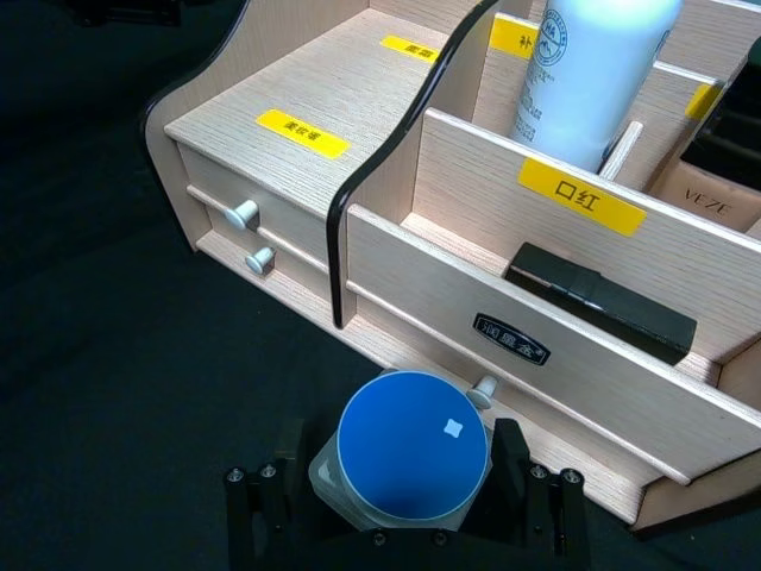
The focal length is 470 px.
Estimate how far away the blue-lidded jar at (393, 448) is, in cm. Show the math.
Real size ≈ 5.3 cm
Endpoints: (340, 416), (474, 498)
Size in pixels = √((474 - 340)² + (498 - 416)²) = 157 px
Depth = focal length · real size / size in pixels = 470 · 5.3 / 157 = 15.9 cm
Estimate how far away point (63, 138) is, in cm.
34.9
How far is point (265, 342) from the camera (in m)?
0.248
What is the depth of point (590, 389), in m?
0.170
